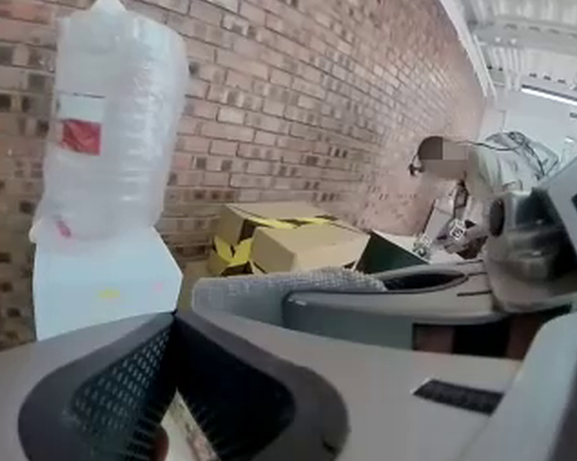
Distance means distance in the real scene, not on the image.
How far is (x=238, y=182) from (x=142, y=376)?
3.000ft

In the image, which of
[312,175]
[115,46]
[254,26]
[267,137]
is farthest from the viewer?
[312,175]

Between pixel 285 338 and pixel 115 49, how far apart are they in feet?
1.483

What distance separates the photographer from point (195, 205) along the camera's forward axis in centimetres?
86.3

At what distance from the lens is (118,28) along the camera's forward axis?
0.293 meters

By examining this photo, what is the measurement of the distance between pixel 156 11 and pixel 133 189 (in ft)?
1.845

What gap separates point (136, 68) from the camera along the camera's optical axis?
1.085 ft

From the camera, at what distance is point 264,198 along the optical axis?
108.0 centimetres

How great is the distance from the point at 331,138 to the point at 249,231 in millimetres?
734

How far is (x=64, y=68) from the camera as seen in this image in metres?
0.285

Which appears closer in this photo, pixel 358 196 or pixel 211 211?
pixel 211 211

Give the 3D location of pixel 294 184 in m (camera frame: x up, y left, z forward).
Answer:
(0.192, -0.031, 1.187)

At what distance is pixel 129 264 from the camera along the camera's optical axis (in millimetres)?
472

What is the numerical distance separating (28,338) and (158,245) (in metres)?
0.648

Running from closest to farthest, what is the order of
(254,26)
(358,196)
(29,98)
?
(29,98)
(254,26)
(358,196)

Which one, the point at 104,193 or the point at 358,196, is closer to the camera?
the point at 104,193

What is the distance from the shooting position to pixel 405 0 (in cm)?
134.4

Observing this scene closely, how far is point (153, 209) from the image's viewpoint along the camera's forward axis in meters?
0.468

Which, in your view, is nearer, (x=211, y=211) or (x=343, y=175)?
(x=211, y=211)

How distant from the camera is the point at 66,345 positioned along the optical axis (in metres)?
0.064

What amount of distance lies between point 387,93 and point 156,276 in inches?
61.00

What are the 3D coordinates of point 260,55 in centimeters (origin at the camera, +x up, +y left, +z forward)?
(59.4, 6.0, 83.2)

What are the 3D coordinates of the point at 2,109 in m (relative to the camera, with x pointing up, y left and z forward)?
(0.262, 0.655, 0.362)
